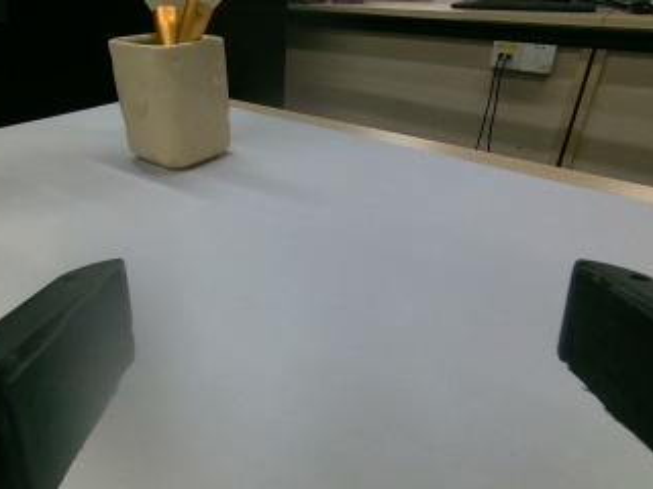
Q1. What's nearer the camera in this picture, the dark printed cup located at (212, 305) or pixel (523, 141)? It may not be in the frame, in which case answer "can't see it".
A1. can't see it

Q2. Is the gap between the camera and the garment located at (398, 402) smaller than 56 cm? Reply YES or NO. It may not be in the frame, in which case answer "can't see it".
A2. can't see it

Q3. Tell me how far it is between pixel (394, 345) and the cup located at (172, 98). (Unit: cm) Digits only. It may not be in the frame, in which case answer "can't see it".
A3. 28.2

Q4. Let me check the distance from pixel (192, 39) to pixel (647, 104). (Unit: cm) Digits only.
A4. 131.5

